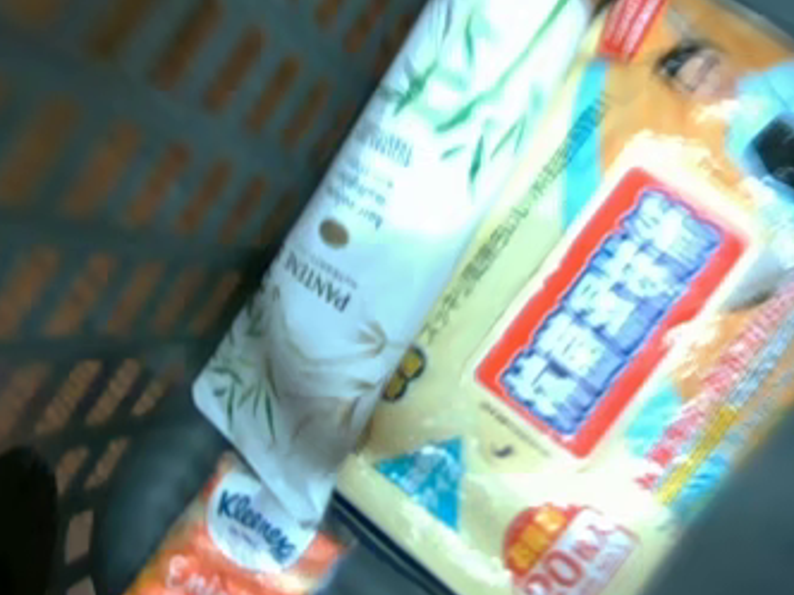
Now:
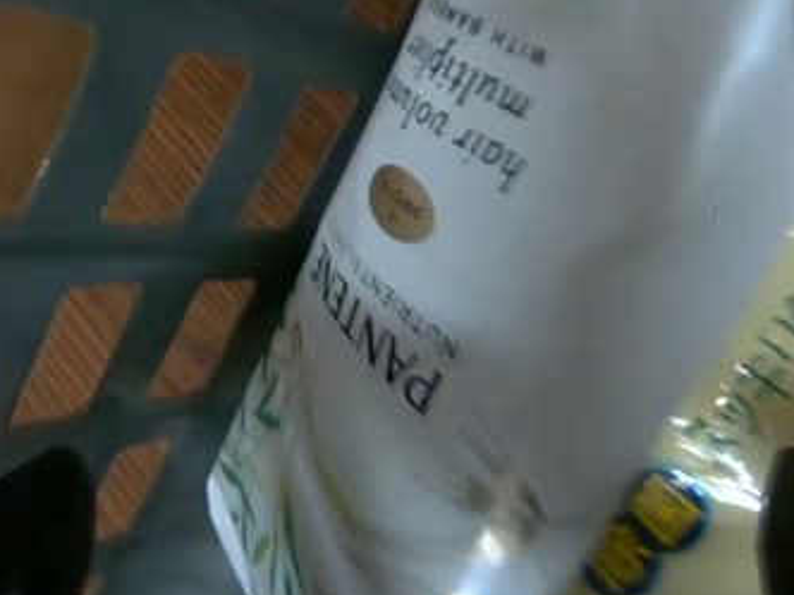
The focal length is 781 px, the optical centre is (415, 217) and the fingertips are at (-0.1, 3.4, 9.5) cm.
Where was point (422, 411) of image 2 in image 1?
[342, 311]
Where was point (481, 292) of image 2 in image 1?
[367, 265]
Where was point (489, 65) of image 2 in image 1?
[371, 186]
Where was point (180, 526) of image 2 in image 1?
[171, 414]
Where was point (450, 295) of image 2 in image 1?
[354, 266]
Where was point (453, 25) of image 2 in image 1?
[356, 169]
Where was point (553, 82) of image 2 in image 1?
[395, 193]
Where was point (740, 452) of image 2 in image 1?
[440, 335]
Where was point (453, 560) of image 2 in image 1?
[354, 364]
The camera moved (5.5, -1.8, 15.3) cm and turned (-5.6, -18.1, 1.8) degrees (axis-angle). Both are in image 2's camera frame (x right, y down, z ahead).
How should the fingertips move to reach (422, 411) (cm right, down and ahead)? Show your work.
Match in image 1: (342, 311)
Lens distortion: small
Without the rotation = (342, 311) rotated by (5.6, 18.1, -1.8) degrees = (594, 233)
Disparity in y = 233 - 411 = -178 px
Pixels from centre = 233 - 217 = 16 px
Depth = (focal length × move down - pixels from centre × move ahead) / disparity = (781 × (-1.8) - 16 × 15.3) / (-178) = (-1405.8 - 244.8) / (-178) = -1650.6 / (-178) = 9.3 cm
Right of the camera = (x - centre x) × depth / focal length = (422 - 415) × 9.3 / 781 = 0.1 cm
Down from the camera = (y - centre y) × depth / focal length = (411 - 217) × 9.3 / 781 = 2.3 cm
Offset = (right, down, depth) - fingertips = (0.1, 2.3, 9.3) - (-0.1, 3.4, 9.5) = (0.2, -1.1, -0.2) cm
Between the fingers? maybe
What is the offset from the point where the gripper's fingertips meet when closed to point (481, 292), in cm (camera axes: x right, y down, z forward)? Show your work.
Match in image 1: (367, 265)
Lens distortion: small
Without the rotation = (367, 265) rotated by (5.6, 18.1, -1.8) degrees = (619, 186)
Disparity in x = 619 - 481 = 138 px
Pixels from centre = 619 - 415 = 204 px
Depth = (focal length × move right - pixels from centre × move ahead) / disparity = (781 × 5.5 - 204 × 15.3) / 138 = (4295.5 - 3121.2) / 138 = 1174.3 / 138 = 8.5 cm
Right of the camera = (x - centre x) × depth / focal length = (481 - 415) × 8.5 / 781 = 0.7 cm
Down from the camera = (y - centre y) × depth / focal length = (292 - 217) × 8.5 / 781 = 0.8 cm
Offset = (right, down, depth) - fingertips = (0.7, 0.8, 8.5) - (-0.1, 3.4, 9.5) = (0.8, -2.6, -1.0) cm
Between the fingers? no
